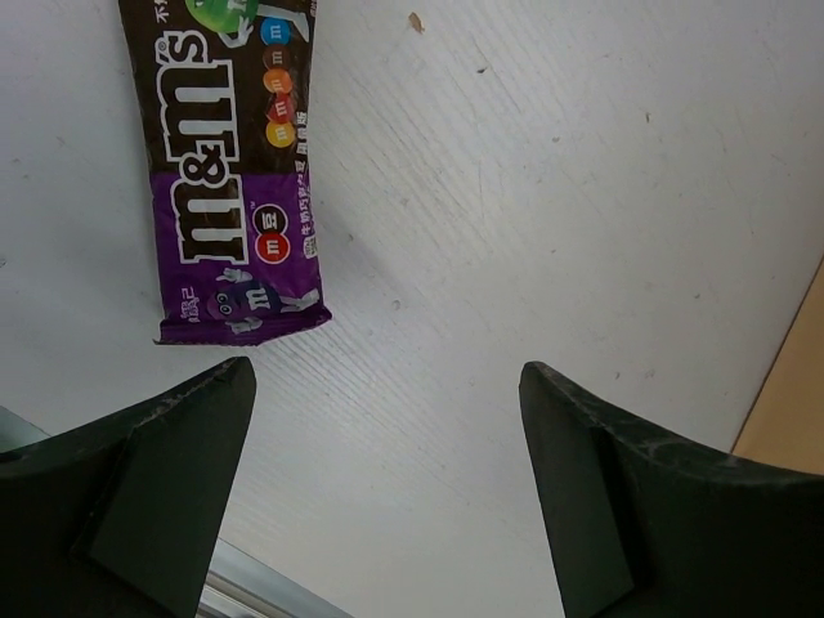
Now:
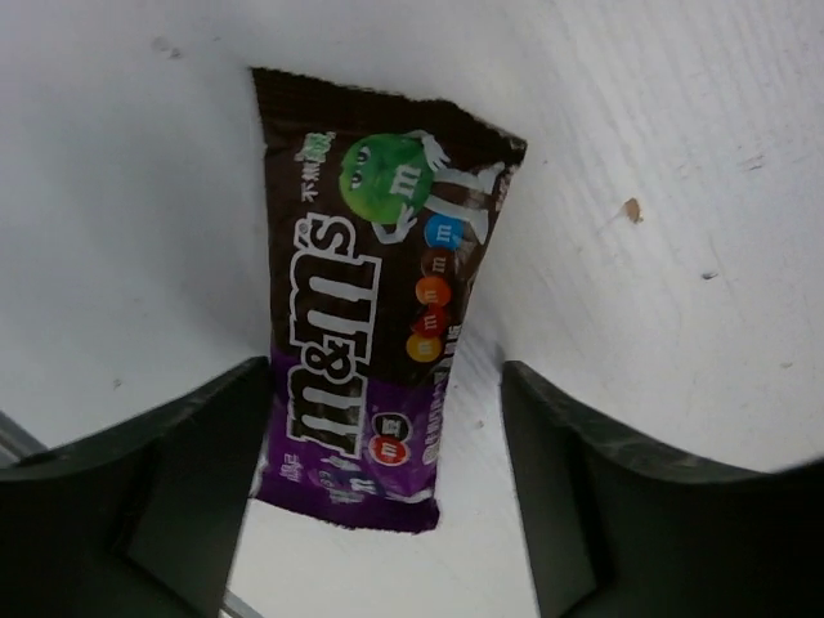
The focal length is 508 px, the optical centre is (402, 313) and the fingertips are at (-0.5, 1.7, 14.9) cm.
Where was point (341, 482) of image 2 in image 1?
[239, 301]
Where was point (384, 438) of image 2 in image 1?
[266, 235]
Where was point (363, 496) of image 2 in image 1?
[261, 319]
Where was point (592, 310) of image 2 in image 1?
[409, 112]
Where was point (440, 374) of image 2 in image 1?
[300, 162]
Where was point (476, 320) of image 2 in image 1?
[322, 132]
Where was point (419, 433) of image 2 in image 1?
[294, 222]
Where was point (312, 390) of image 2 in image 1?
[195, 201]
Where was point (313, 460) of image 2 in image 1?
[209, 282]
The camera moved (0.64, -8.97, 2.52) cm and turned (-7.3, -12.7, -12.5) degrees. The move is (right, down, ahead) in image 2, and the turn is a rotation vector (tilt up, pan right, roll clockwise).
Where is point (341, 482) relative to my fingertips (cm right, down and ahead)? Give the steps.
Same point in image 1: (239, 301)
Lens distortion: small
With the camera's turn undone = (239, 301) rotated by (7.3, 12.7, 12.5) degrees = (368, 216)
Disparity in y = 216 - 482 = -266 px
Pixels from centre = 216 - 313 = -97 px
Depth = (focal length * move down - pixels from centre * move ahead) / disparity = (508 * (-8.97) - (-97) * 2.52) / (-266) = (-4556.76 - (-244.44)) / (-266) = -4312.32 / (-266) = 16.2 cm
Right of the camera = (x - centre x) * depth / focal length = (341 - 402) * 16.2 / 508 = -1.9 cm
Down from the camera = (y - centre y) * depth / focal length = (482 - 313) * 16.2 / 508 = 5.4 cm
From the fingertips = (right, down, depth) - fingertips = (-1.9, 5.4, 16.2) - (-0.5, 1.7, 14.9) = (-1.4, 3.7, 1.3) cm
Between the fingers? no
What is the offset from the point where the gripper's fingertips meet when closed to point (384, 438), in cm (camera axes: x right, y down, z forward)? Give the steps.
Same point in image 1: (266, 235)
Lens distortion: small
With the camera's turn undone = (266, 235) rotated by (7.3, 12.7, 12.5) degrees = (406, 155)
Disparity in y = 155 - 438 = -283 px
Pixels from centre = 155 - 313 = -158 px
Depth = (focal length * move down - pixels from centre * move ahead) / disparity = (508 * (-8.97) - (-158) * 2.52) / (-283) = (-4556.76 - (-398.16)) / (-283) = -4158.6 / (-283) = 14.7 cm
Right of the camera = (x - centre x) * depth / focal length = (384 - 402) * 14.7 / 508 = -0.5 cm
Down from the camera = (y - centre y) * depth / focal length = (438 - 313) * 14.7 / 508 = 3.6 cm
From the fingertips = (right, down, depth) - fingertips = (-0.5, 3.6, 14.7) - (-0.5, 1.7, 14.9) = (0.0, 1.9, -0.2) cm
Between the fingers? maybe
